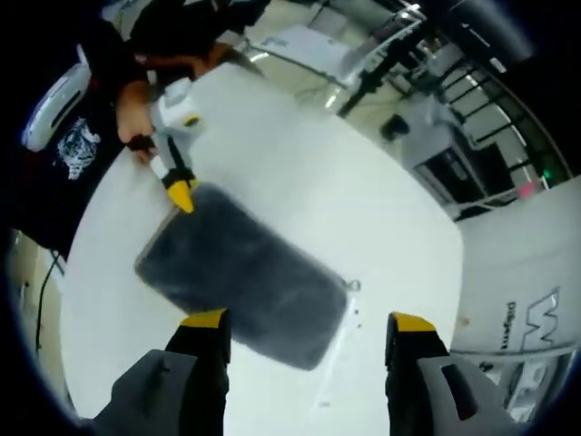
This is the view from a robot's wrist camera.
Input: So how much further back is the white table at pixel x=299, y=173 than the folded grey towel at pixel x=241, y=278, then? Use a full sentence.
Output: How much farther the white table at pixel x=299, y=173 is than the folded grey towel at pixel x=241, y=278 from the camera: 0.116 meters.
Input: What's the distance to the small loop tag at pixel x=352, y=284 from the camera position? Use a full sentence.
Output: The depth of the small loop tag at pixel x=352, y=284 is 0.380 meters.
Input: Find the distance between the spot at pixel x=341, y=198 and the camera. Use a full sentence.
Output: Looking through the camera, the spot at pixel x=341, y=198 is about 0.425 meters away.
